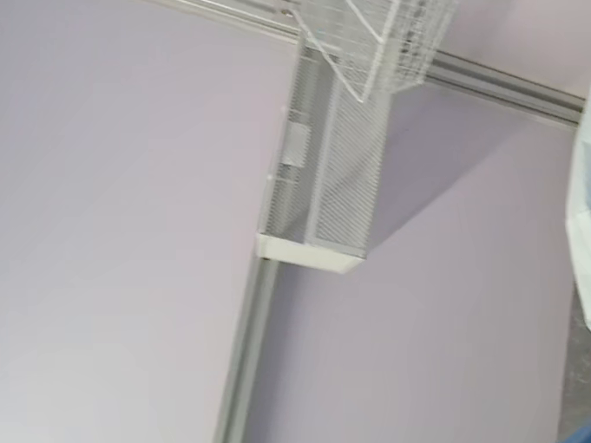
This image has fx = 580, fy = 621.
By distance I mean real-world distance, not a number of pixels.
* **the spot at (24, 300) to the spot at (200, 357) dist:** 17.8 cm.
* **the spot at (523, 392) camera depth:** 71.7 cm.
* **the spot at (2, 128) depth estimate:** 79.0 cm.
